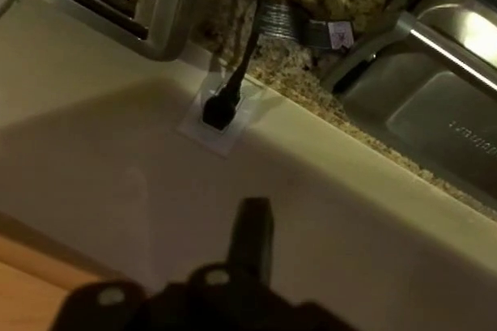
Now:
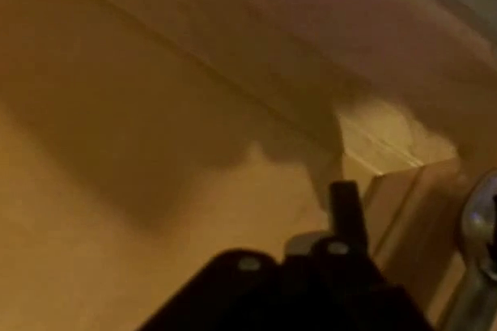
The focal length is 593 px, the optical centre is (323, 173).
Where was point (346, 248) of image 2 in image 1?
on the gripper
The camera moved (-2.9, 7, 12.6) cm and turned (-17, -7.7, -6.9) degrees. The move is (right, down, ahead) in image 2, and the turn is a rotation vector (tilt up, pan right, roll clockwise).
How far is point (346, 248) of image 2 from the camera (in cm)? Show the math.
Same point in image 1: it moves with the camera, so can't triangulate
Depth ≈ 12.6 cm
